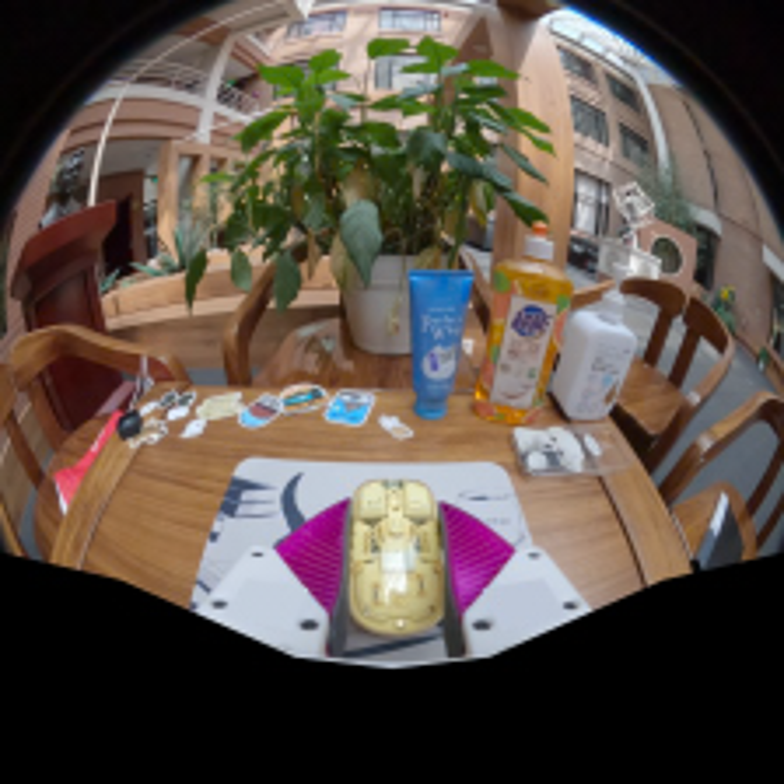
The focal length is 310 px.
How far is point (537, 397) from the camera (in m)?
0.309
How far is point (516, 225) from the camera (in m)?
1.149
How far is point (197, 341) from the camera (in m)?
1.383
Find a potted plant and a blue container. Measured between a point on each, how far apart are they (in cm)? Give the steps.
Potted plant: at (386, 201), depth ≈ 65.1 cm
Blue container: at (439, 299), depth ≈ 27.0 cm
Offset in the image plane ≈ 38.7 cm
Depth offset = 65.1 - 27.0 = 38.1 cm
Straight-line distance = √(offset in the image plane² + depth offset²) = √(38.7² + 38.1²) = 54.3 cm
